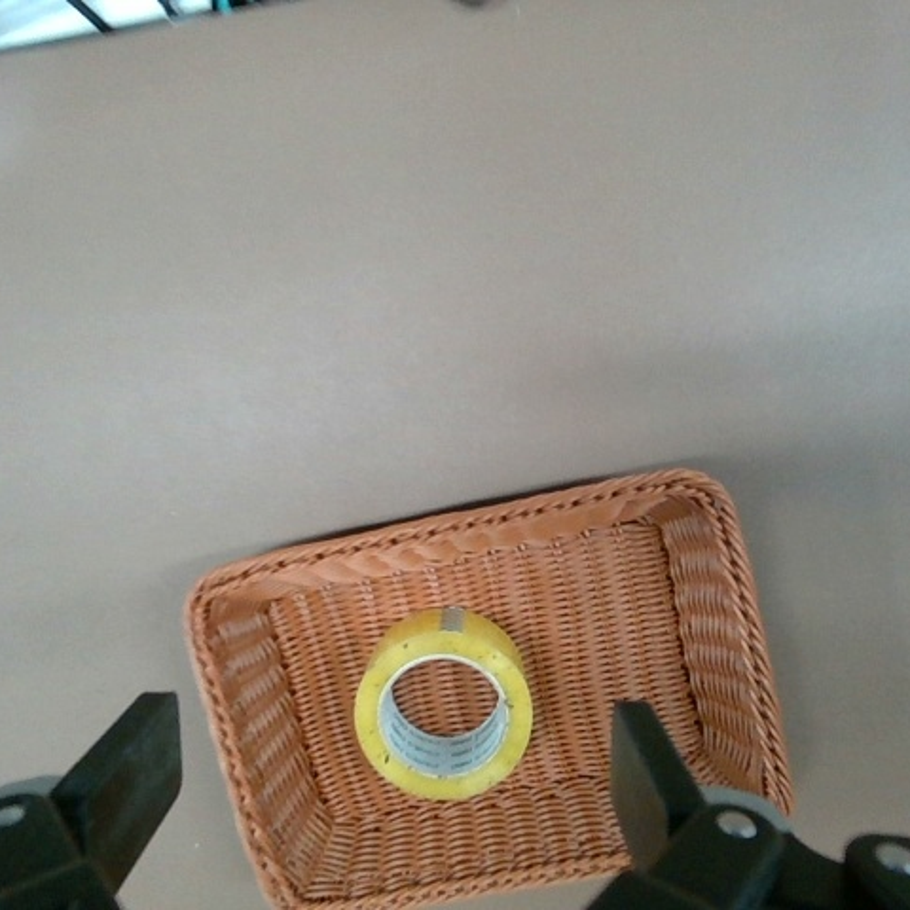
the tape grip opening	0.111 m
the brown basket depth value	0.499 m
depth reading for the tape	0.475 m
